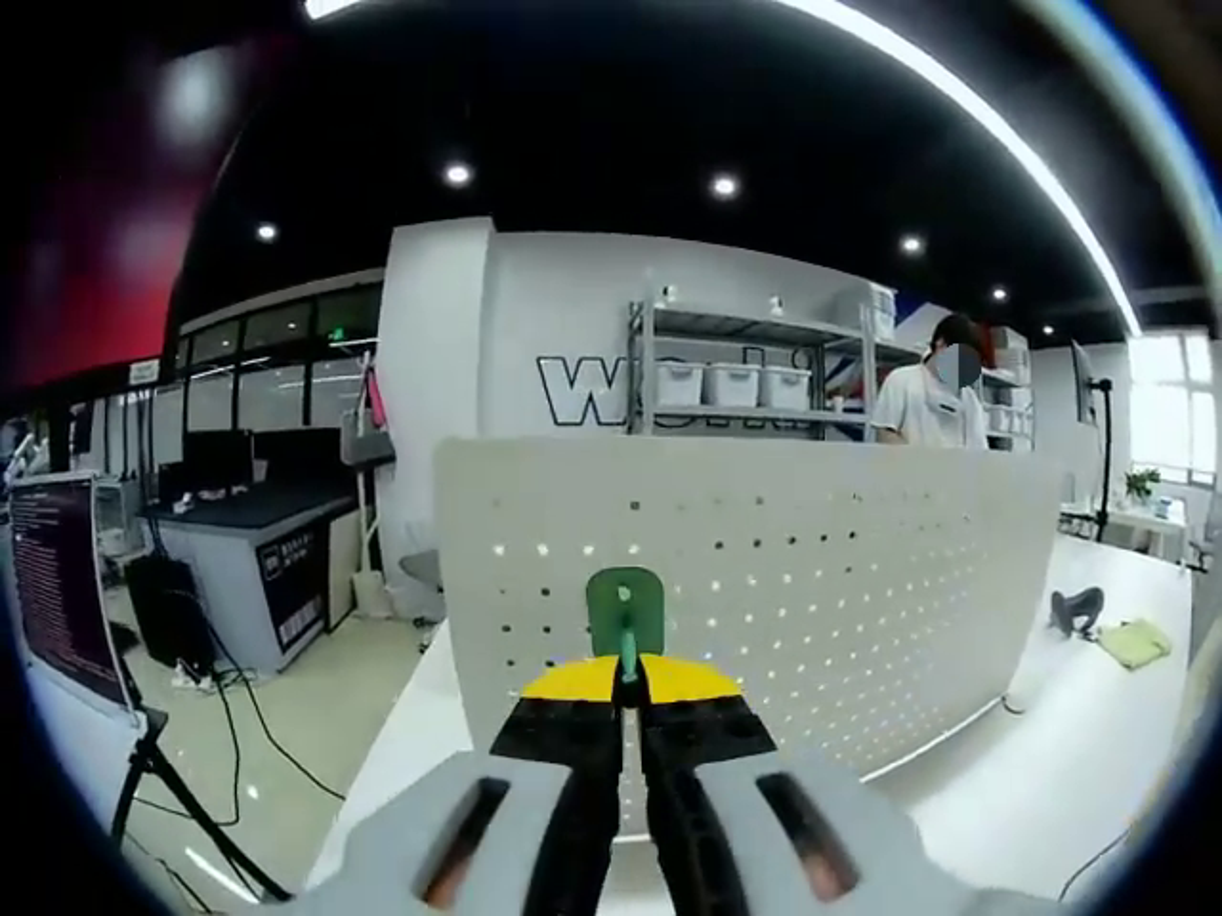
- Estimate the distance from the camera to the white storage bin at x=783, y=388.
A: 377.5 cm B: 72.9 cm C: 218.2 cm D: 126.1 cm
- C
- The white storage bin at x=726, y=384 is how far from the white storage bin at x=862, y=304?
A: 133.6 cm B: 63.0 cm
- A
